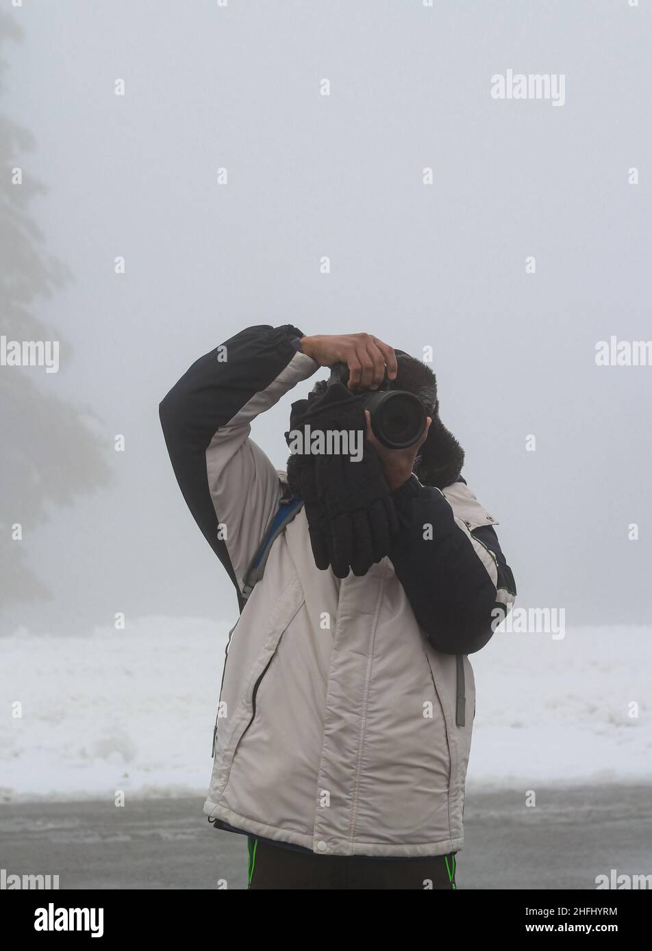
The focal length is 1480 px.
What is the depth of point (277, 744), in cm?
230.9
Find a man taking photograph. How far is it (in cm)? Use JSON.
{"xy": [339, 614], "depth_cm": 235.7}
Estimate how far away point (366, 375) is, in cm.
240.7
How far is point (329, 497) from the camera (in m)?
2.352
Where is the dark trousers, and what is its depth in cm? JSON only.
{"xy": [343, 870], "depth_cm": 228.9}
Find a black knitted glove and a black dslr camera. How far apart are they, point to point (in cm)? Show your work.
Black knitted glove: at (344, 488), depth ~ 234.9 cm
Black dslr camera: at (388, 411), depth ~ 238.5 cm
Gap across the image ~ 14.4 cm
Depth gap = 238.5 - 234.9 = 3.6 cm
Straight-line distance = sqrt(gap across the image**2 + depth gap**2) = sqrt(14.4**2 + 3.6**2) = 14.8 cm
